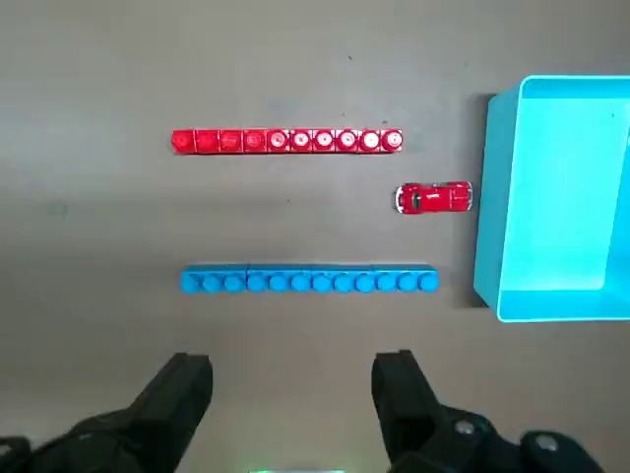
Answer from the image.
<question>Measure longest side of the tiny red toy car. Use centimetres.</question>
<answer>It's 11.1 centimeters long.</answer>
<question>the tiny red toy car broader than 3 centimeters</question>
<answer>Yep.</answer>
<question>In this picture, how far from the camera is the tiny red toy car (centimetres)?</question>
<answer>It's roughly 55.1 centimeters from the lens.</answer>
